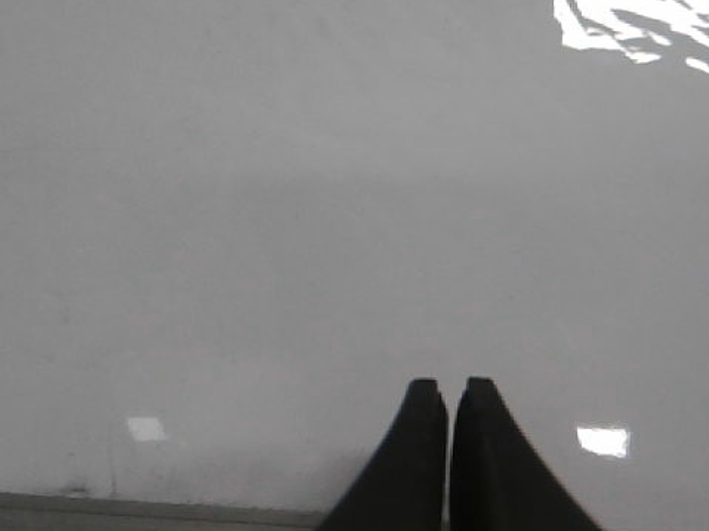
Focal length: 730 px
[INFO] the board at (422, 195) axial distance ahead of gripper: 5.3 cm
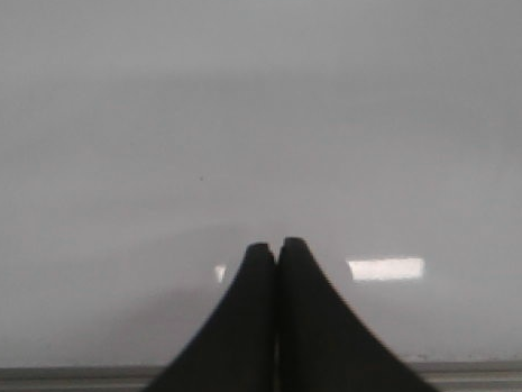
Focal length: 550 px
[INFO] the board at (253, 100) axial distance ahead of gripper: 5.8 cm
